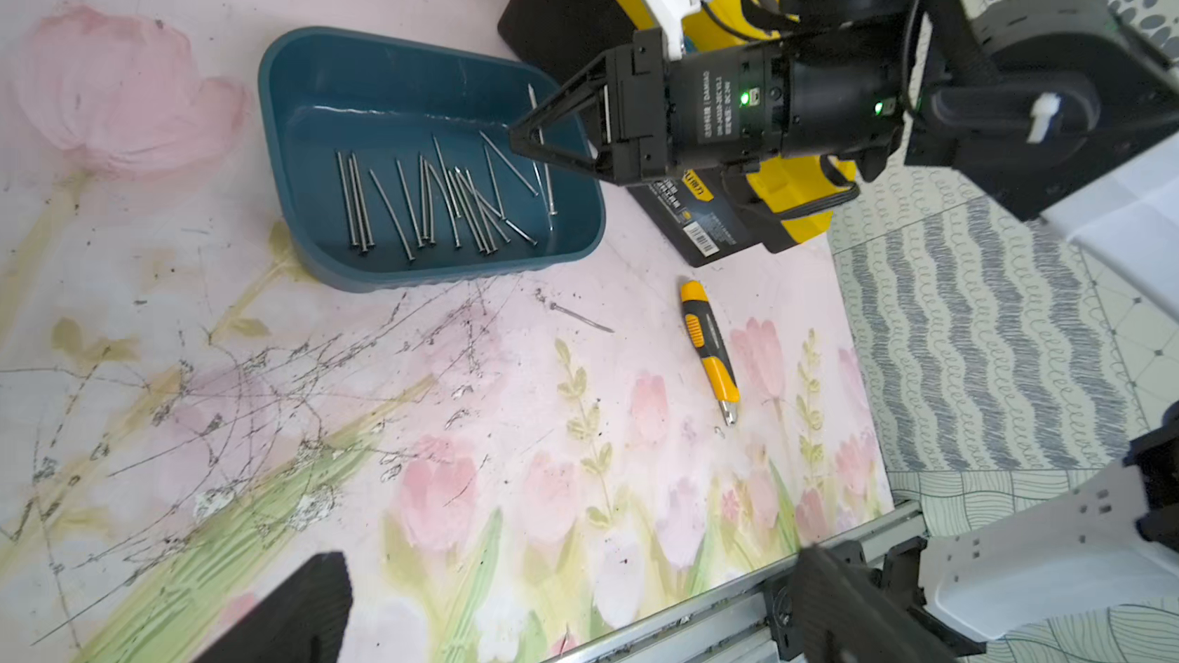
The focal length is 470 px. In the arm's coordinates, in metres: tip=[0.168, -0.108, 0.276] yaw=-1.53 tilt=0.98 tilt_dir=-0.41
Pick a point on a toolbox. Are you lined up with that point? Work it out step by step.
Toolbox: at (773, 192)
Where the gripper would land, going straight down: (344, 534)
Gap right in the image: about 0.293 m
Gap up in the image: about 0.263 m
Image right, in the arm's axes = (cos(yaw), sin(yaw)) = (cos(-1.53), sin(-1.53)) = (0.041, -0.999)
Image up, in the arm's axes = (-sin(yaw), cos(yaw)) = (0.999, 0.041)
Move = gap right * image right + gap up * image up = 0.293 * (0.041, -0.999) + 0.263 * (0.999, 0.041) = (0.275, -0.282) m
Target = tip + move = (0.168, -0.108) + (0.275, -0.282) = (0.443, -0.390) m
Length of the move = sqrt(0.275^2 + (-0.282)^2) = 0.394 m
Lined up (within 0.02 m)? 0.394 >= 0.02, so no
